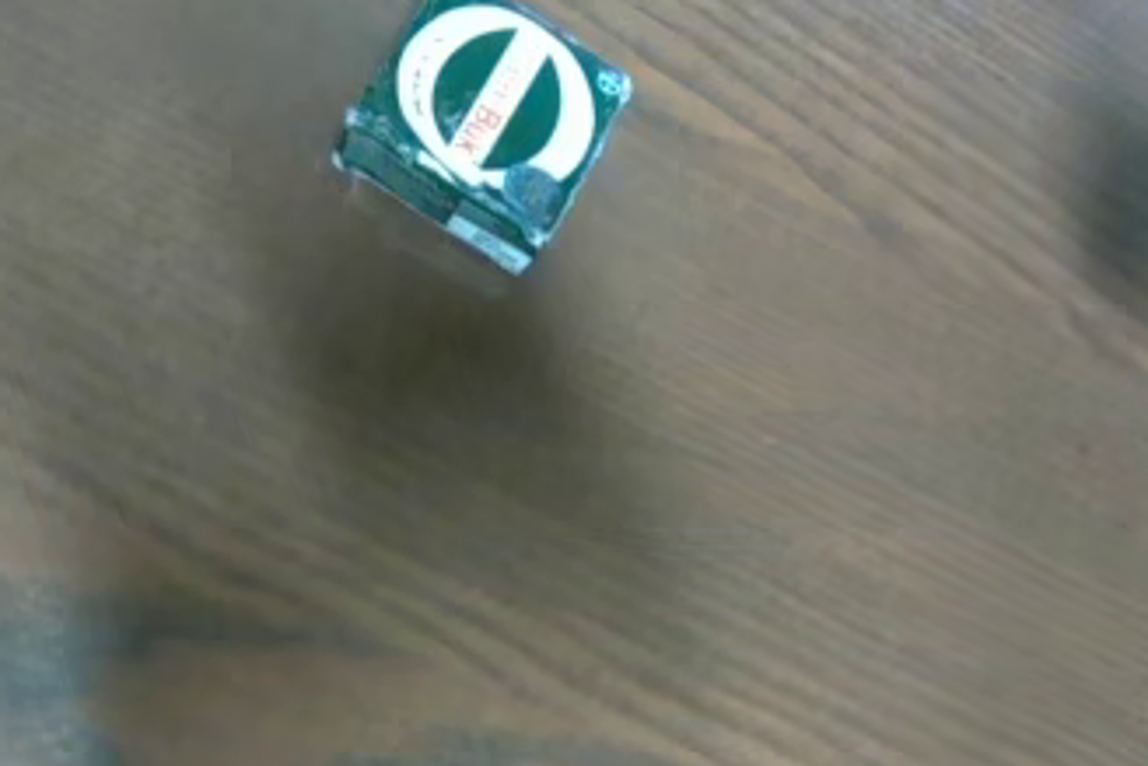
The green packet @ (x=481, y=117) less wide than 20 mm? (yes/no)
no
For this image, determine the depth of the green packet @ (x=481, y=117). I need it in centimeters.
30.5
